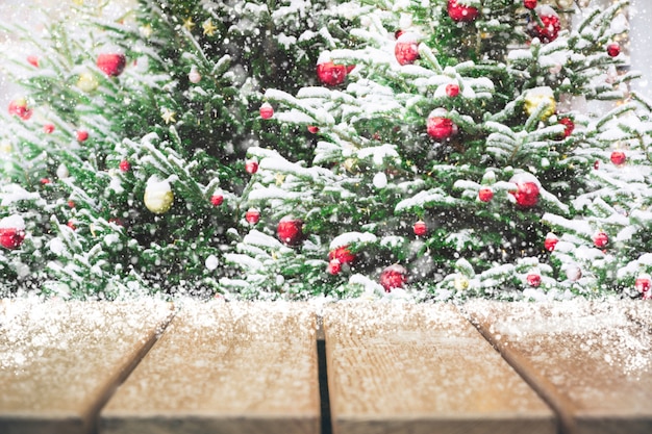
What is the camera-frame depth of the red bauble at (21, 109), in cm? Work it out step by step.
Edge pixels: (8, 110), (32, 110)
Physical size across the line of sight ≈ 12.8 cm
Apparent size = 32 − 8 = 24 px
Focal length ≈ 470 px
Depth = focal length × physical size ÷ apparent size = 470 × 12.8 ÷ 24 = 250.7 cm
